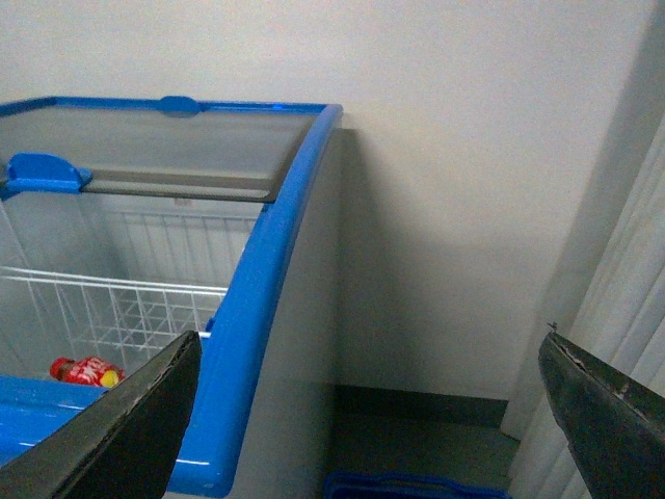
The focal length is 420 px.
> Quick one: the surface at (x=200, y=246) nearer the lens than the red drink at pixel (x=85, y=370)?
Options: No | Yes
No
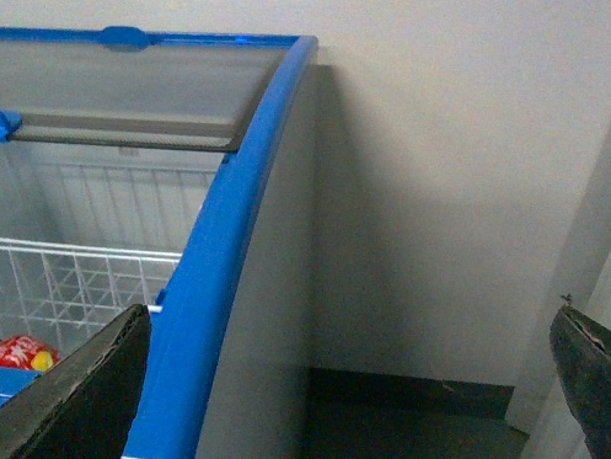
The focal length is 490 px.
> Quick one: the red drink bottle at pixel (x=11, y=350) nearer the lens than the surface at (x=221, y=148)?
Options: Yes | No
No
